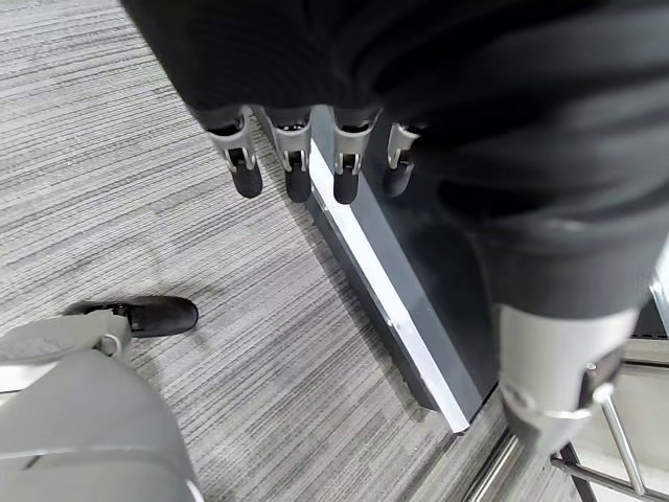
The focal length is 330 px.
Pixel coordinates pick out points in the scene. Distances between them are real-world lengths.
How far does the spot at (358,235) sit from the spot at (497,426)?

30.3 in

What's the depth of the spot at (119,114) in this frame?

22.3 in

Work out how far the spot at (336,188) is from the camera's viewpoint.

7.0 in

I need to know if the spot at (358,235) is closer than 60 in to the camera. Answer yes or no.

yes

What's the camera depth reading for the spot at (429,363)?

25.3 in

quick q: the spot at (531,354) under 1.3 in from the cam? Answer yes or no.

no

